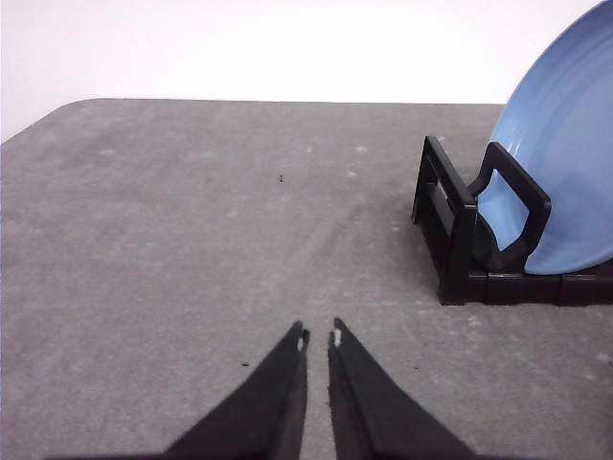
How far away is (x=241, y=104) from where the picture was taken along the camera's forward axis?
699mm

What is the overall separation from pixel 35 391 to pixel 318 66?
58.5cm

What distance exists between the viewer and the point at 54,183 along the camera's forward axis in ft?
1.498

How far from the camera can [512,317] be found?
296mm

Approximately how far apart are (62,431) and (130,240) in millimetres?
177

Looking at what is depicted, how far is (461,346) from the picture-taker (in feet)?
0.898

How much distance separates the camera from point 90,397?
238 mm

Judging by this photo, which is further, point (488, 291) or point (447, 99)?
point (447, 99)

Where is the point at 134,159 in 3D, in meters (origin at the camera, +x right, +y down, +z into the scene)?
(-0.215, -0.082, 0.511)

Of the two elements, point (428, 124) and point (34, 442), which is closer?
point (34, 442)

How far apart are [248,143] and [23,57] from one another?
1.385ft

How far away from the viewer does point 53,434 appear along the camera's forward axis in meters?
0.219

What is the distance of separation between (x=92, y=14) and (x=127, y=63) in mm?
79

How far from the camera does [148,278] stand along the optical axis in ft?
1.066

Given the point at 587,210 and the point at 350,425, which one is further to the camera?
the point at 587,210

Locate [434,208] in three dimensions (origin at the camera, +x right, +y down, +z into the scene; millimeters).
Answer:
(93, -17, 350)

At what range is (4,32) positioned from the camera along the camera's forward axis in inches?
26.04
